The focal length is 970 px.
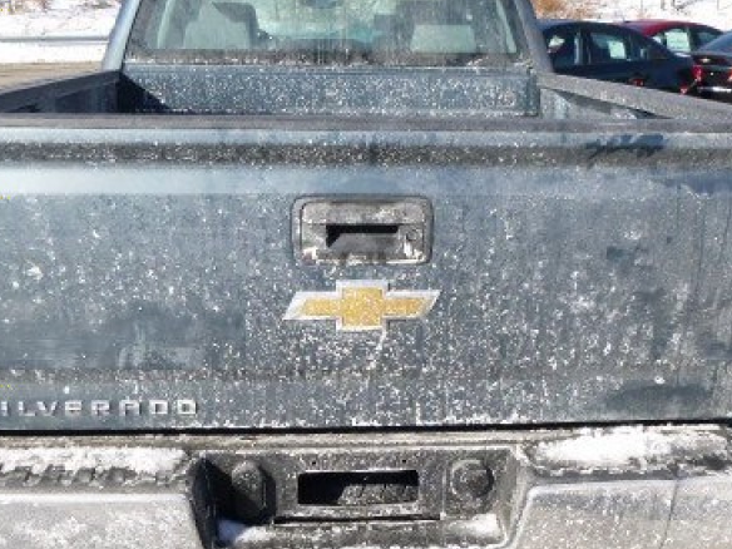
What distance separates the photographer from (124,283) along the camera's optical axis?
7.36ft

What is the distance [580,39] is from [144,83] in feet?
28.7

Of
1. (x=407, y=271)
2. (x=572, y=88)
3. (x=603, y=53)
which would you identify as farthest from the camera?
(x=603, y=53)

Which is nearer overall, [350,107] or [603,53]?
[350,107]

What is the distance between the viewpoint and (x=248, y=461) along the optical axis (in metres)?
2.37

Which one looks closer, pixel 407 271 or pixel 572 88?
pixel 407 271

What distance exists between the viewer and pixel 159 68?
4.09m

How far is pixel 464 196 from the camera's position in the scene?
2.25 m

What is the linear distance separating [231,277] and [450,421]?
2.13ft

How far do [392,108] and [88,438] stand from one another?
2.18m

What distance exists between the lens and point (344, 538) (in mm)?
2392

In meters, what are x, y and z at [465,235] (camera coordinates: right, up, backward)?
(0.23, 0.09, -2.26)

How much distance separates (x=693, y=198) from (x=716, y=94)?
38.0ft

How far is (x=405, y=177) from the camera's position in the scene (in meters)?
2.24

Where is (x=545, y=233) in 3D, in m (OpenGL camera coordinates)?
(0.42, 0.10, -2.28)

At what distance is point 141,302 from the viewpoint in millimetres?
2255

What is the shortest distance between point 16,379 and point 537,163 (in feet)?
4.32

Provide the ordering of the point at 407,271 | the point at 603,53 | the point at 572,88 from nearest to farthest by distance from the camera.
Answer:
the point at 407,271 < the point at 572,88 < the point at 603,53

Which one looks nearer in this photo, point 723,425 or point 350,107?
point 723,425

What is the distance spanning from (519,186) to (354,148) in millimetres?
397

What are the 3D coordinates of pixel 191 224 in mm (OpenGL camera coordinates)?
(-397, 113, -2217)

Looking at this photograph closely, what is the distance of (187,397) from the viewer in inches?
92.4

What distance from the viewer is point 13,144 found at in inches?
85.6
